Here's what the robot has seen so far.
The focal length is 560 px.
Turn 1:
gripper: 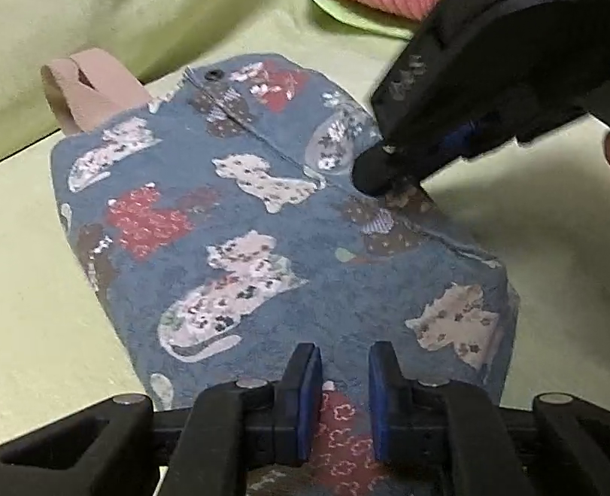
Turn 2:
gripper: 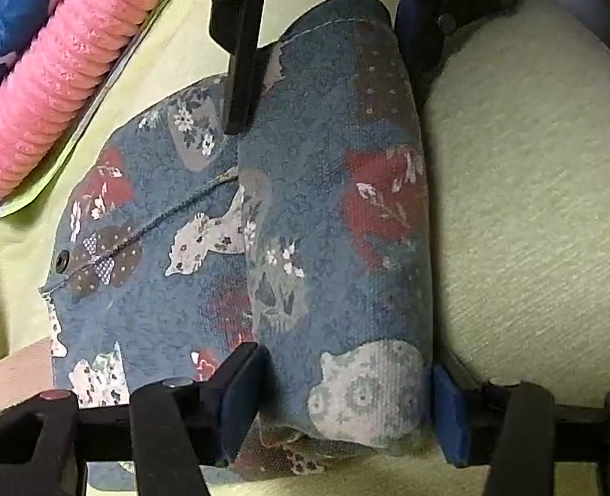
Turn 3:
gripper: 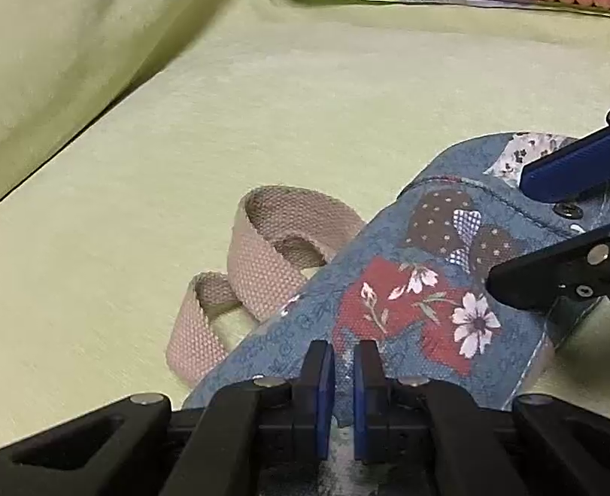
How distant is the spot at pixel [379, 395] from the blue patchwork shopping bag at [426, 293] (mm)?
71
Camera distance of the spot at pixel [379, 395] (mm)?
114
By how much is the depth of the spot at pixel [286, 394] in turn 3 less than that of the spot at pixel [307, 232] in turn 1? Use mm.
97
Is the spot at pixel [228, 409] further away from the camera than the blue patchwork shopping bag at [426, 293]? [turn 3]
nope
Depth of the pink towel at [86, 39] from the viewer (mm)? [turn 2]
476
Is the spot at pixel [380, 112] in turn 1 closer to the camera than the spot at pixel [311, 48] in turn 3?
yep
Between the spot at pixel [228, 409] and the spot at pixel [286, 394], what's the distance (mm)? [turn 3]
19
